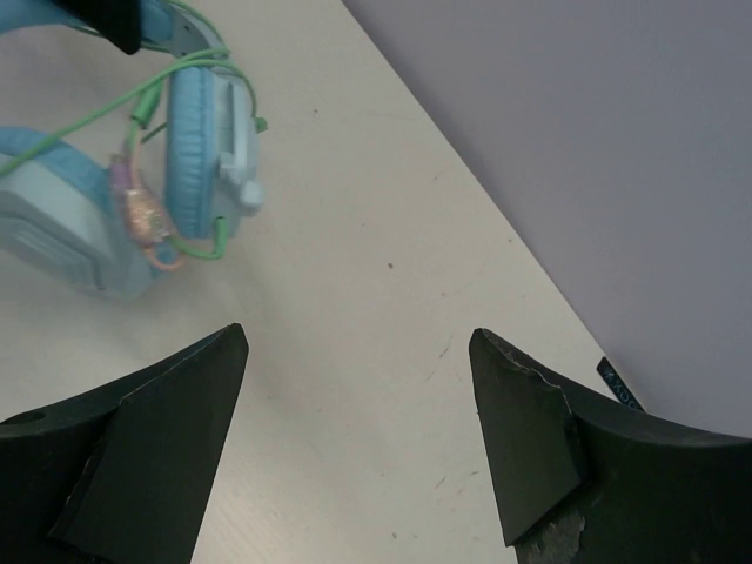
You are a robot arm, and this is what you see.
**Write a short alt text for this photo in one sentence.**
Two dark gripper fingers over a pale surface, with light blue headphones and a green cable at the upper left.

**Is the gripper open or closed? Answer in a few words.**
Open, with its fingers apart.

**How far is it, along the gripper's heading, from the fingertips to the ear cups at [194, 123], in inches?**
6.0 inches in the pointing direction.

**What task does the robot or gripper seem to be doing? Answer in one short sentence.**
It seems to be moving in to pick up a pair of blue headphones.

